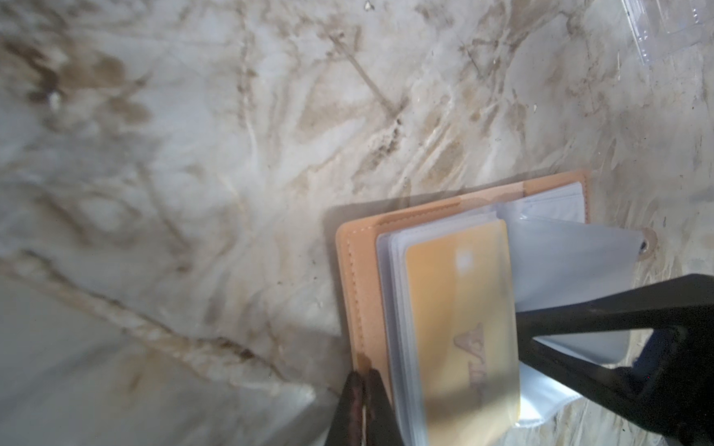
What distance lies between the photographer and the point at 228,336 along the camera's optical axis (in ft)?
0.251

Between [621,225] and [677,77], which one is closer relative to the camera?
[621,225]

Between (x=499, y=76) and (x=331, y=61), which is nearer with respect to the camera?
(x=331, y=61)

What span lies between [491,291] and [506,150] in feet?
0.225

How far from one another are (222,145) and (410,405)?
3.70 inches

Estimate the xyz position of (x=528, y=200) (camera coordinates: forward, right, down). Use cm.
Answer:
(13.4, 8.5, -1.0)

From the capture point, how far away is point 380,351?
91 mm

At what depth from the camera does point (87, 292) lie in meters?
0.063

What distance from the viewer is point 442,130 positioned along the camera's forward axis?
11.3cm

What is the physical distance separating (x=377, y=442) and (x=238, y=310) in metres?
0.048

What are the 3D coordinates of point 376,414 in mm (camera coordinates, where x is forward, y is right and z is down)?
(72, 5, 48)

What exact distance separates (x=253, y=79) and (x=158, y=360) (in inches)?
2.91

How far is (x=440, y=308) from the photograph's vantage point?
91 mm

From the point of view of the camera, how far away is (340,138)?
0.301 feet

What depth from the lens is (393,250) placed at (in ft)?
0.283

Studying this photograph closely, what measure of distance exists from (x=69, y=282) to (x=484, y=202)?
0.446 feet

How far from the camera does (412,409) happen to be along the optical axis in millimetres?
88

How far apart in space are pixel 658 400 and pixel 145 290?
185 millimetres

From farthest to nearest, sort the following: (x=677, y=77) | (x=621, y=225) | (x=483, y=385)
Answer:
1. (x=677, y=77)
2. (x=621, y=225)
3. (x=483, y=385)

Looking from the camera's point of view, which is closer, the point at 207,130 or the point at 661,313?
the point at 207,130

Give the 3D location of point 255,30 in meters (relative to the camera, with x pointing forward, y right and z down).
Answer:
(0.080, -0.029, -0.051)

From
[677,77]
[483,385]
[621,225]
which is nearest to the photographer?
[483,385]

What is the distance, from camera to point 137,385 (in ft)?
0.221
